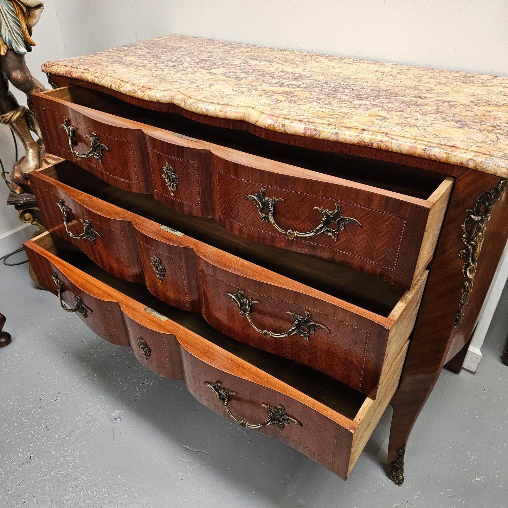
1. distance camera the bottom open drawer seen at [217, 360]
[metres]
1.49 m
